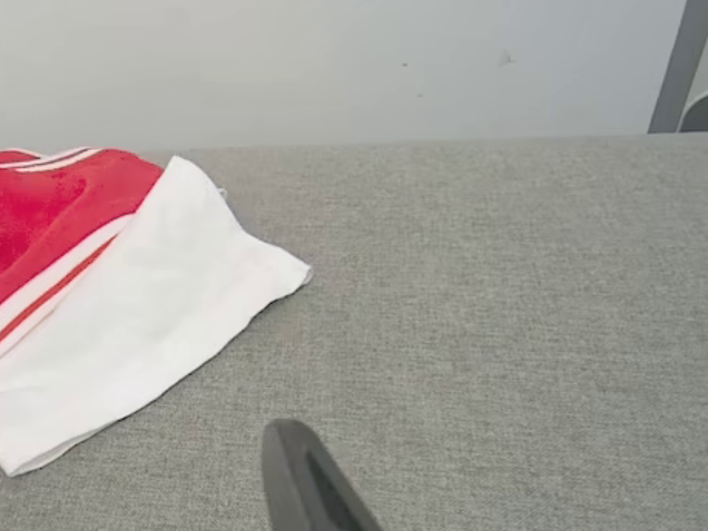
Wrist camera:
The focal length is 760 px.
please estimate depth for the spot at [460, 275]
Answer: Approximately 12.4 in
Which one is more distant from the lens: the spot at [395, 128] or the spot at [168, 417]?
Answer: The spot at [395, 128]
Which of the two, the spot at [486, 246] or the spot at [94, 306], is further from the camera?
Answer: The spot at [486, 246]
For the spot at [509, 170] and the spot at [696, 280], which is farther from the camera?
Answer: The spot at [509, 170]
So how far is the spot at [395, 128] from the spot at [486, 246]?
Answer: Approximately 12.2 in
